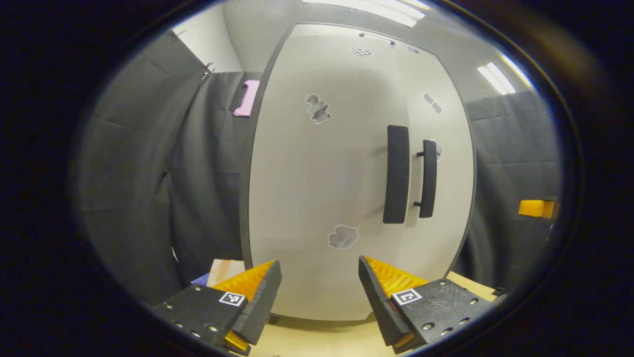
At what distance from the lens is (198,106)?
729 millimetres

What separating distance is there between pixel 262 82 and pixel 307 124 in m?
0.149

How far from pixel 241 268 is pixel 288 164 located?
2.038 feet

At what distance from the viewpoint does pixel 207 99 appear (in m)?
0.757

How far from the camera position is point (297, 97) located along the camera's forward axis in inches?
10.01

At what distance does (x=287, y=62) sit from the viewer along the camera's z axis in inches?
10.11

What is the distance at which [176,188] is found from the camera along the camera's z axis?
633 millimetres

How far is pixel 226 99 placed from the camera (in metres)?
0.803

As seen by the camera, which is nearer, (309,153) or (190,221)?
(309,153)

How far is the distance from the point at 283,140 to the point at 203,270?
993 mm

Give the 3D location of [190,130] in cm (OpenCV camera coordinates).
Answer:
(-74.5, -32.2, 70.0)

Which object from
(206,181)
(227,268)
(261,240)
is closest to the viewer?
(261,240)

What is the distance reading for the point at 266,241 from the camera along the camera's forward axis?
0.246m

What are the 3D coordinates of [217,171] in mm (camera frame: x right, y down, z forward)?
(-524, -40, 742)

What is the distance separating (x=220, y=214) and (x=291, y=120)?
732 millimetres

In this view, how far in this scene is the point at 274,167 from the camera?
251 millimetres

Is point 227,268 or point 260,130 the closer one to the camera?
point 260,130

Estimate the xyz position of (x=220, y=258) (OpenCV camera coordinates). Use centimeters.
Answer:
(-53.8, 50.9, 68.8)

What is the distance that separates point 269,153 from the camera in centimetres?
25.2

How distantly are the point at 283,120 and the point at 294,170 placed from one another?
10.1cm

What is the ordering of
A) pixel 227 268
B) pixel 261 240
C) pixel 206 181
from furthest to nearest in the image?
pixel 206 181
pixel 227 268
pixel 261 240

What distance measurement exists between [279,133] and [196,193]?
74.1 centimetres

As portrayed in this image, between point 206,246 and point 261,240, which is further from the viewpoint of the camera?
point 206,246
